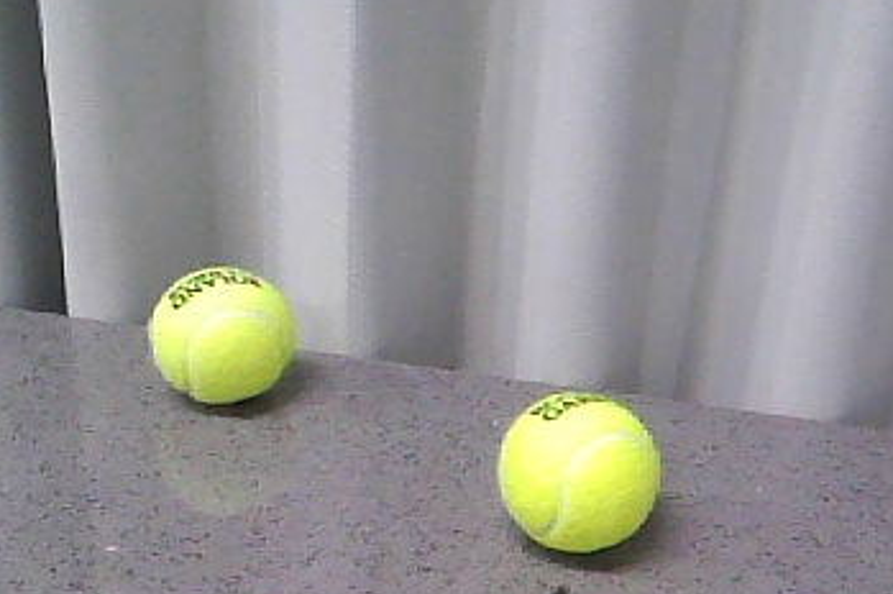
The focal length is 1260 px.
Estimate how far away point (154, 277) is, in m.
0.71
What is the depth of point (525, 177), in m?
0.66
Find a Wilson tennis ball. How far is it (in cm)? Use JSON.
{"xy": [218, 329], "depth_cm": 58.8}
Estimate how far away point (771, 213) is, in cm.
65.3
